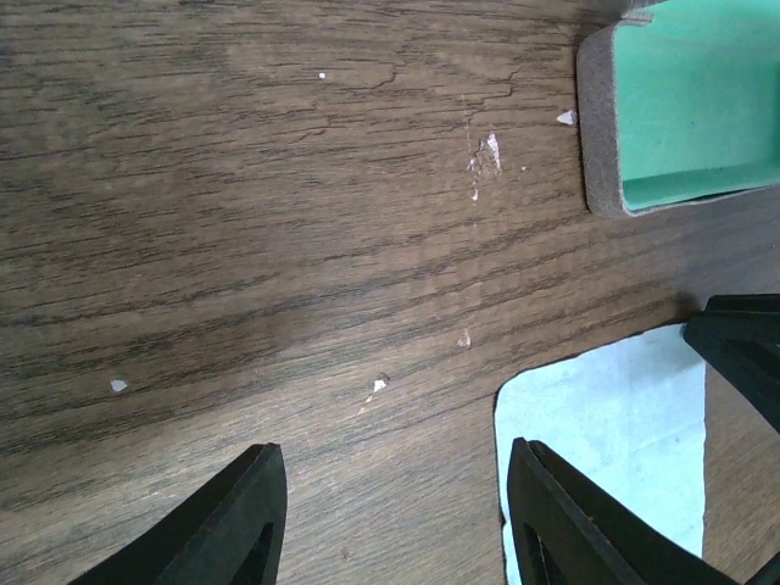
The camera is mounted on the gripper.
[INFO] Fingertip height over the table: 4.6 cm
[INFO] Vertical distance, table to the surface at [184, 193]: 0.0 cm
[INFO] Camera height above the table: 12.4 cm
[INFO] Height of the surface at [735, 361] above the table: 2.6 cm
